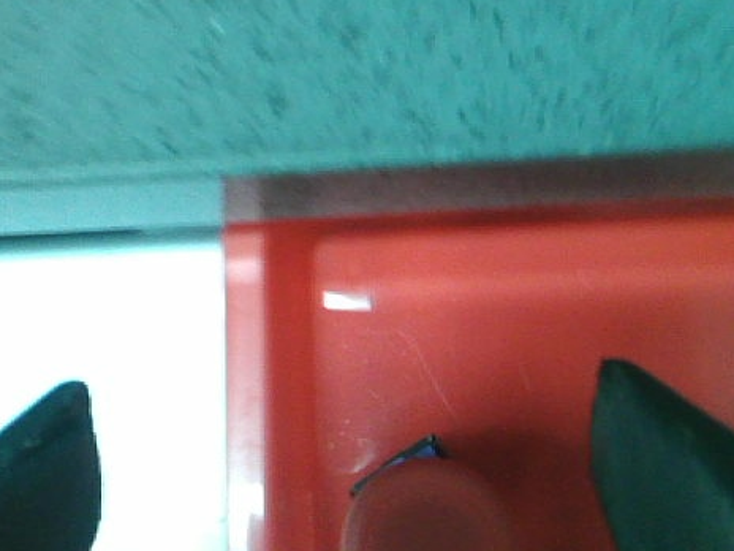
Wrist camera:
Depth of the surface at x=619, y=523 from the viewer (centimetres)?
approximately 11.0 centimetres
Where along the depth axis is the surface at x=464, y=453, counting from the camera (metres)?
approximately 0.243 metres
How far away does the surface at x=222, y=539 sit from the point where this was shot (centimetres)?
approximately 24.4 centimetres
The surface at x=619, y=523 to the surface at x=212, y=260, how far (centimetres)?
approximately 17.5 centimetres
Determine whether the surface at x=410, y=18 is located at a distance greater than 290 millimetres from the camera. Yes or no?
no
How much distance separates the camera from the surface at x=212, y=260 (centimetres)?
approximately 25.7 centimetres
